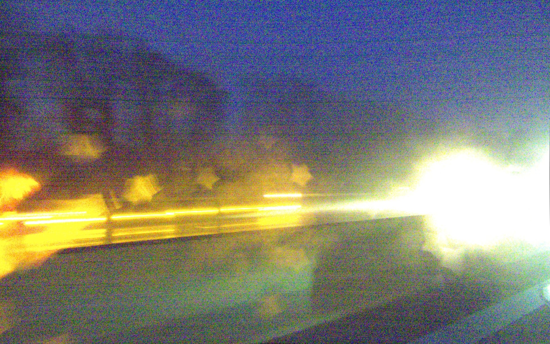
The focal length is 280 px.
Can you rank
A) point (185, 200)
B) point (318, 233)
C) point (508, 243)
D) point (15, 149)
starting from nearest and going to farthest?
point (318, 233), point (508, 243), point (15, 149), point (185, 200)

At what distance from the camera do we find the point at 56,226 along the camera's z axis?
11571 mm

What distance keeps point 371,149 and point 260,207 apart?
46.8 m

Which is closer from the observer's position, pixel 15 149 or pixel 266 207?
pixel 15 149

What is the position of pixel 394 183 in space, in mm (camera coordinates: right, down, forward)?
(21105, 1698, 50541)

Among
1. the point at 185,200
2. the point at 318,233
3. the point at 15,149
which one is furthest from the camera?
the point at 185,200

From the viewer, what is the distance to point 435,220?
441cm

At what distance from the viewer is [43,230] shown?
11.3 meters

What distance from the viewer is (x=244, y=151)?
4240cm

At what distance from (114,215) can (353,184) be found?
126 feet

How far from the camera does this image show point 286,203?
57.6 ft

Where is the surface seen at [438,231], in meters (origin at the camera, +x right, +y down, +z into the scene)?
(2.52, 0.86, 4.41)

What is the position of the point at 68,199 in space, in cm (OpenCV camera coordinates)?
(-878, 103, 1187)

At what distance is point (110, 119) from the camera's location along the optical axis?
142 feet

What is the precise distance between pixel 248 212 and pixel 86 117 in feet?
131

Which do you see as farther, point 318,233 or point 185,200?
point 185,200

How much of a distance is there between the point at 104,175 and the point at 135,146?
25195 mm

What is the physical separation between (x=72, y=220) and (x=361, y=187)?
40.7m

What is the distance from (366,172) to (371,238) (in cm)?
4899

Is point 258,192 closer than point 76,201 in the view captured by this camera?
No

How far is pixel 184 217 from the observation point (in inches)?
563

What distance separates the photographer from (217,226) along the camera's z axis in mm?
15042

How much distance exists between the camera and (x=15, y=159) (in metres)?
11.1
